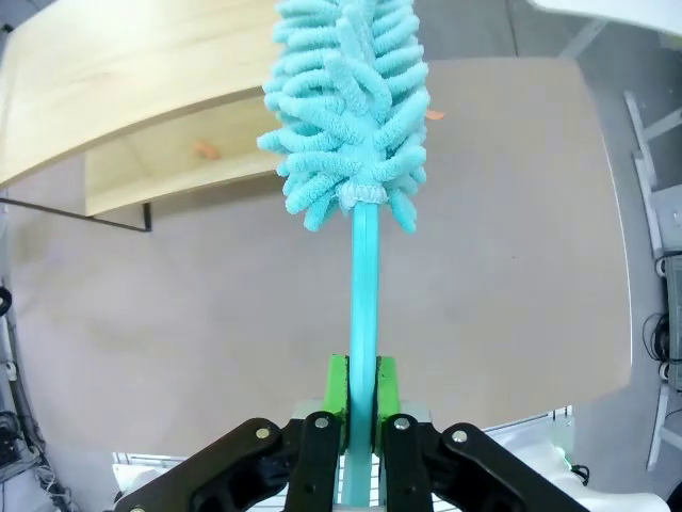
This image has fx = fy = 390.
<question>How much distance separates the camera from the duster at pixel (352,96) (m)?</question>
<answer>Approximately 0.15 m.</answer>
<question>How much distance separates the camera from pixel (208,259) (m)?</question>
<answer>Approximately 0.61 m.</answer>
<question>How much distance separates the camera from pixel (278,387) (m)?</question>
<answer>Approximately 0.58 m.</answer>
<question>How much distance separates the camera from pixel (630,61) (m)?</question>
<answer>Approximately 1.30 m.</answer>
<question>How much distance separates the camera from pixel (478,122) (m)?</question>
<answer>Approximately 0.52 m.</answer>
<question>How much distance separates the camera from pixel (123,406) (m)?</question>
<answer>Approximately 0.64 m.</answer>
